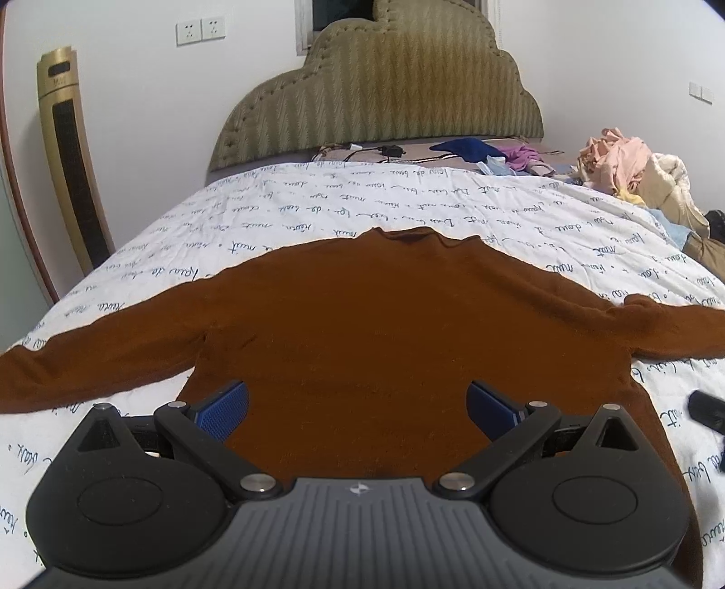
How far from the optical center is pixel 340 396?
0.25 m

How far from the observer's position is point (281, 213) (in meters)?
0.52

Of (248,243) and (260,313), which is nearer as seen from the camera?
(260,313)

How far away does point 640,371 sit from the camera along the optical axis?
0.26 meters

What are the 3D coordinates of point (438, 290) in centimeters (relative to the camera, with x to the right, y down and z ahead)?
(8.5, -1.5, 35.9)

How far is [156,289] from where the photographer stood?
349mm

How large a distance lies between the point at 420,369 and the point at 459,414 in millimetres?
52

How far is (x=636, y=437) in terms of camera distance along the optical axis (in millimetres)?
66

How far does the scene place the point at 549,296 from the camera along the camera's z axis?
1.134ft

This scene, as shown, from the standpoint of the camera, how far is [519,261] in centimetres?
42.2

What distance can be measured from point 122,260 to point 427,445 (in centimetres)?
51.4

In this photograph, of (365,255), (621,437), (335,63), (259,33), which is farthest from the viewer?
(335,63)

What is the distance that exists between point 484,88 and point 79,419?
2.01m

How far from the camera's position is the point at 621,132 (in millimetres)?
1440

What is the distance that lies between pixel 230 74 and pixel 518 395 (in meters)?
1.24

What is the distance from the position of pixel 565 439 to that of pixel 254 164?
125.7 cm

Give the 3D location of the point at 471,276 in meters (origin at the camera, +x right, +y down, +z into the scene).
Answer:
(0.134, -0.034, 0.393)

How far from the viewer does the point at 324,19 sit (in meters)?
1.02

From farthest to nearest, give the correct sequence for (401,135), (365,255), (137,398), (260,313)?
1. (401,135)
2. (365,255)
3. (260,313)
4. (137,398)

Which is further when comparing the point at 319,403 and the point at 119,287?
the point at 119,287

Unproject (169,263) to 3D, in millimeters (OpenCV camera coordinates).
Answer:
(-245, -53, 391)

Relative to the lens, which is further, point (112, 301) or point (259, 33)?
point (259, 33)

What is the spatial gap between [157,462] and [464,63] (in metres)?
1.87
